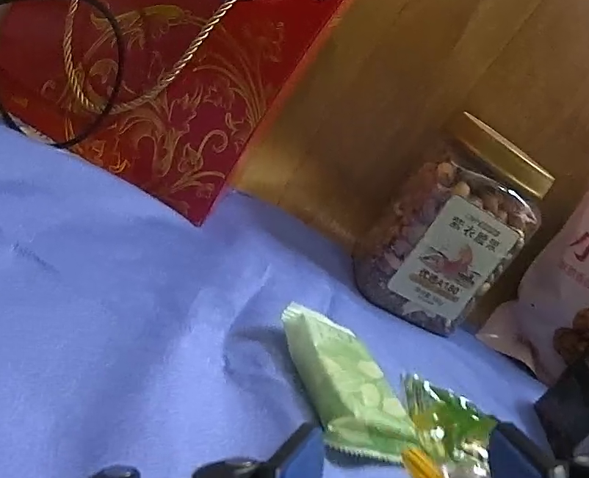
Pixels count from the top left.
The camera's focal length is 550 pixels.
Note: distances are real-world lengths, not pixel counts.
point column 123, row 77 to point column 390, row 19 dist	21.9 cm.
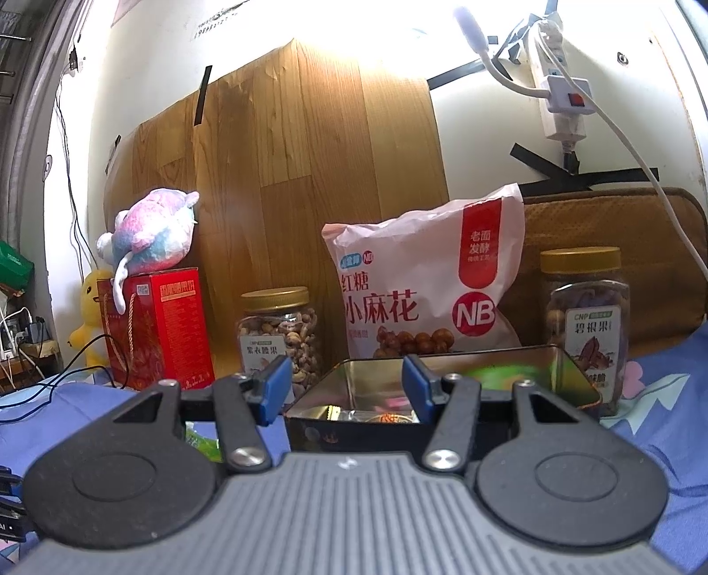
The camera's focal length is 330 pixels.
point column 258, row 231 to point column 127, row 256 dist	20.6 cm.
